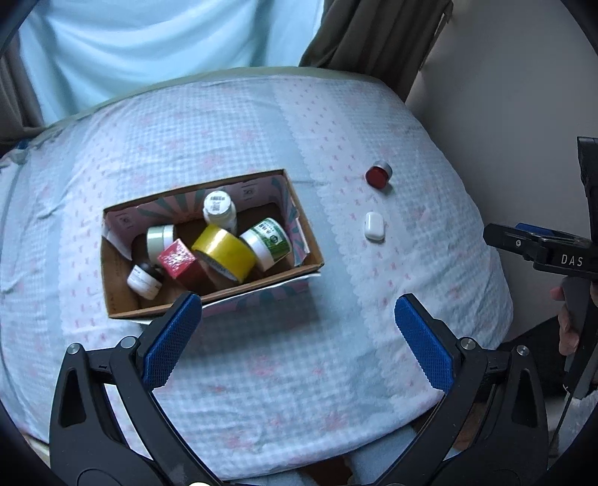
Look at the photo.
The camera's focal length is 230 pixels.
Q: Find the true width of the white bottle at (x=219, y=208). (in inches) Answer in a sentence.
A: The breadth of the white bottle at (x=219, y=208) is about 1.8 in.
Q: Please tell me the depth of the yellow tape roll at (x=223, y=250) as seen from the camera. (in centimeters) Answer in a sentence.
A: The range from the camera to the yellow tape roll at (x=223, y=250) is 28.8 cm.
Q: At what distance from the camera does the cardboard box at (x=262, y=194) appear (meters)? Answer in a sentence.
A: The camera is separated from the cardboard box at (x=262, y=194) by 0.385 m.
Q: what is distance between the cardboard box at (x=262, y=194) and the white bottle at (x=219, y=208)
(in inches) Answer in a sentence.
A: The distance of the cardboard box at (x=262, y=194) from the white bottle at (x=219, y=208) is about 4.1 in.
